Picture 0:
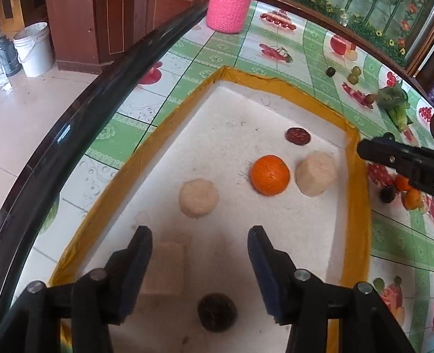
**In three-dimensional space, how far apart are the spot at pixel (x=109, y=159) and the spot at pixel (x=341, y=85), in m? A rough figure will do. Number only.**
0.44

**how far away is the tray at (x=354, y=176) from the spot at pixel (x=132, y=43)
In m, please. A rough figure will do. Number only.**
1.52

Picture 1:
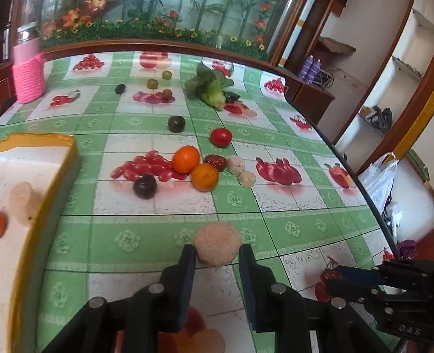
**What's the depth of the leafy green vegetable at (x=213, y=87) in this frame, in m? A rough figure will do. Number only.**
0.39

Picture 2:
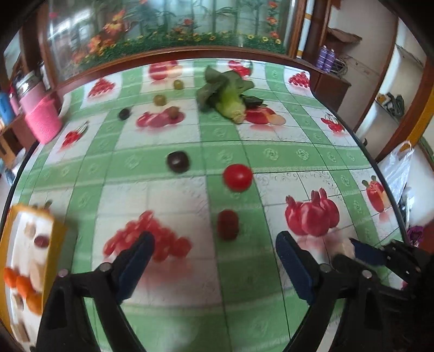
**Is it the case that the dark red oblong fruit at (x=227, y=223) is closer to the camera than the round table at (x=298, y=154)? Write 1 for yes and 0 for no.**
1

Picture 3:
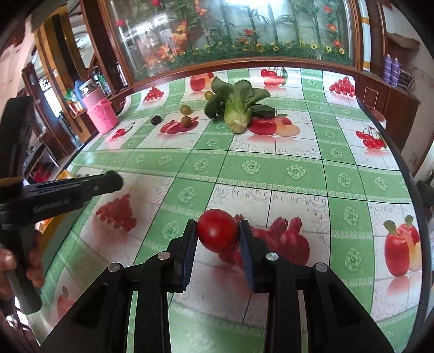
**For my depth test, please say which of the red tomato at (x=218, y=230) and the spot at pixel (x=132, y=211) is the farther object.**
spot at pixel (x=132, y=211)

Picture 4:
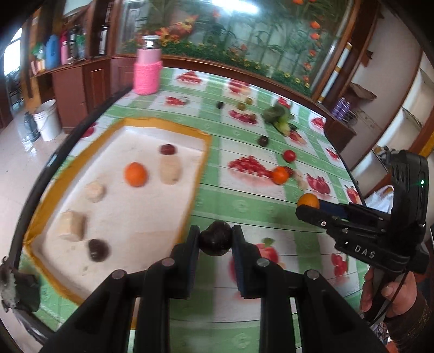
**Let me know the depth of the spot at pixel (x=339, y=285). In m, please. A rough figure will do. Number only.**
0.20

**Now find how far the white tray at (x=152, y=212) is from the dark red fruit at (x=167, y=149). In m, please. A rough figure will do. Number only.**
0.12

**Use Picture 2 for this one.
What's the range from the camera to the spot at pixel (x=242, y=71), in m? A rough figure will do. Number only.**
0.36

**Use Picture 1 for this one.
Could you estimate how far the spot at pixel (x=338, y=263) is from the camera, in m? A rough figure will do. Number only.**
0.21

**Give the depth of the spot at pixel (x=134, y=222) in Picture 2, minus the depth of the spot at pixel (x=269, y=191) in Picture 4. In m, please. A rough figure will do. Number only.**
-0.14

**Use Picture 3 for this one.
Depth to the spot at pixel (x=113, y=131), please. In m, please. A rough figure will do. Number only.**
0.43

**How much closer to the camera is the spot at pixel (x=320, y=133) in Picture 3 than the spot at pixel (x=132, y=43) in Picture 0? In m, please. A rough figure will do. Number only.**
1.00

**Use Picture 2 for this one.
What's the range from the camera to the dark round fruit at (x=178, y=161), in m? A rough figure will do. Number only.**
0.18

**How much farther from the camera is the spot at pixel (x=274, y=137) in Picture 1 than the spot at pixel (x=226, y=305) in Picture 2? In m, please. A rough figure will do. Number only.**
0.27

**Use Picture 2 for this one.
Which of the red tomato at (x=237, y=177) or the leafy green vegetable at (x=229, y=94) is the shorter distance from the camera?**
red tomato

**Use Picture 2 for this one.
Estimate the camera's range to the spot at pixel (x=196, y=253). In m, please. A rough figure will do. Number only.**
0.15

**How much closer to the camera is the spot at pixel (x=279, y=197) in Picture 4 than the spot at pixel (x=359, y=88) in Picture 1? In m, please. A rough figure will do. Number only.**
0.87

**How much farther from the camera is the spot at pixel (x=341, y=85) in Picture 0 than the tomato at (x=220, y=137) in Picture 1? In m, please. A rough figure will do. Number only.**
0.09

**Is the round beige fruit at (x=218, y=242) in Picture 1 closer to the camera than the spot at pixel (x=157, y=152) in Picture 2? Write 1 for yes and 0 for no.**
1

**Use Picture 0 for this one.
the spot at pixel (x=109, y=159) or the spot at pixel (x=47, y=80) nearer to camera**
spot at pixel (x=109, y=159)

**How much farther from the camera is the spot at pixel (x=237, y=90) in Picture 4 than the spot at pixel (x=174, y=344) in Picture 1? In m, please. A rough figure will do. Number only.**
0.43

